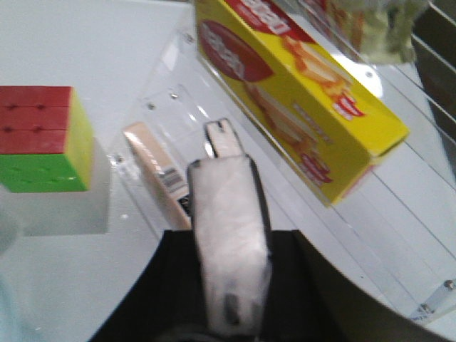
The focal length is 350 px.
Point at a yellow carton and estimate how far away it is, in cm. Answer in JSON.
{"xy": [335, 131], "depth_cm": 23.5}
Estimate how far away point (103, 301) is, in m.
0.378
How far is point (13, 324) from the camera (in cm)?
34.4
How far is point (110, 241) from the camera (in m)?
0.409
